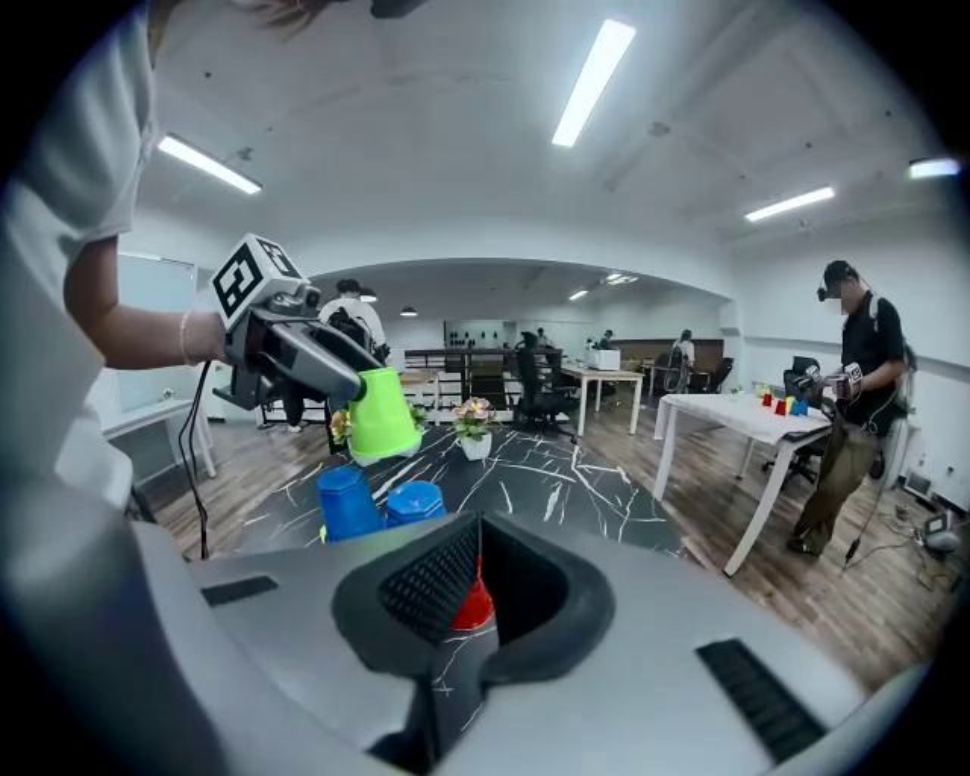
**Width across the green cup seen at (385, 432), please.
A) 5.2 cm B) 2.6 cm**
A) 5.2 cm

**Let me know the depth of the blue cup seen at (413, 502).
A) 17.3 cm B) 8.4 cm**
A) 17.3 cm

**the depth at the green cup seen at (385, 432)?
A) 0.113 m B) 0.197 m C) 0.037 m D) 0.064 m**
B) 0.197 m

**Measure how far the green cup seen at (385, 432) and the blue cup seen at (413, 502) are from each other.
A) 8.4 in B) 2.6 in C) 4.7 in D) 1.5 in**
B) 2.6 in

